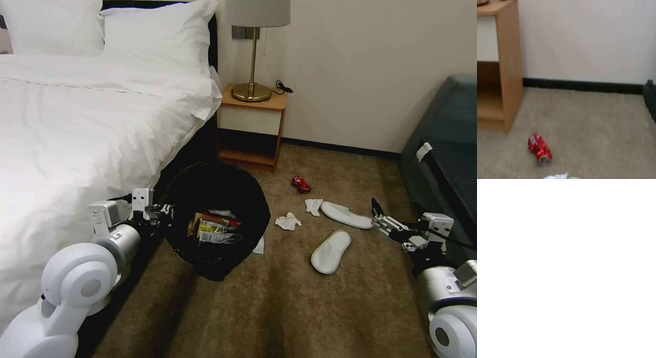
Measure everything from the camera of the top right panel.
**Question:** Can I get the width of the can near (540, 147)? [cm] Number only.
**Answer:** 7.4

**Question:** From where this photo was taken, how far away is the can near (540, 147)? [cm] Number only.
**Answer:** 86.9

